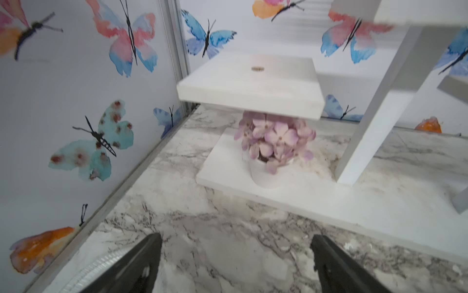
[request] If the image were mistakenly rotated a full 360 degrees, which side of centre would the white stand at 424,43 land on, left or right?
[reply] right
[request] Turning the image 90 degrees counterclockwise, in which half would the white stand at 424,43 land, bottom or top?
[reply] top
